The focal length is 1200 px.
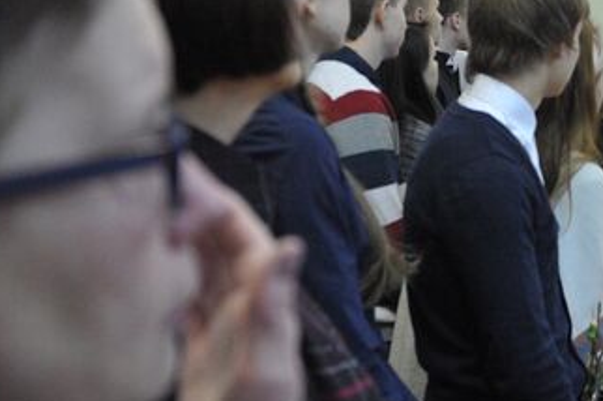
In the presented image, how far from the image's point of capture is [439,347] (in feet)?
7.22

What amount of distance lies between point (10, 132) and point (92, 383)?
0.14 meters

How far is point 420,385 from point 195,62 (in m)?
1.44

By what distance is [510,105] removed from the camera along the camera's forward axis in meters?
2.19

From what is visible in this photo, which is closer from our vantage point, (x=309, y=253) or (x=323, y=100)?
(x=309, y=253)

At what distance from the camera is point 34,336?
62cm

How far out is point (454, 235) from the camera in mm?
2081

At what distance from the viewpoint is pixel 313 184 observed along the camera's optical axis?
1.54m

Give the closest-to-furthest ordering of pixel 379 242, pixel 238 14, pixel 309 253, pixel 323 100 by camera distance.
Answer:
pixel 238 14
pixel 309 253
pixel 379 242
pixel 323 100

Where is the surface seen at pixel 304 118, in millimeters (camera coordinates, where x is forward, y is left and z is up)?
(1591, -4, 108)

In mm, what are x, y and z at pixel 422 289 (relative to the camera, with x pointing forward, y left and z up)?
(2202, -221, -163)

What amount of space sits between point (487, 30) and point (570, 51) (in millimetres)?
181

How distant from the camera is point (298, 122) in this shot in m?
1.57

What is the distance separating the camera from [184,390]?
30.0 inches

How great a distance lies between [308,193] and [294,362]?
802mm

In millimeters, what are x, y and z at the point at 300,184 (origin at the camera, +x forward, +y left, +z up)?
(1529, 0, 20)

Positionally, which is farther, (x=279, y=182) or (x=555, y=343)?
(x=555, y=343)

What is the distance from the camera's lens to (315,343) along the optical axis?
119cm

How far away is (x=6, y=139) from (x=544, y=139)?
245 cm

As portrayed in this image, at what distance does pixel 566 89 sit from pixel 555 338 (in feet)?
3.09

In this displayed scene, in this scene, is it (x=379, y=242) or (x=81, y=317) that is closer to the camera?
(x=81, y=317)

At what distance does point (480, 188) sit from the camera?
6.74ft

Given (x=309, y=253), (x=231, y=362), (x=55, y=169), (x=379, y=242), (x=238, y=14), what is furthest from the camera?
(x=379, y=242)
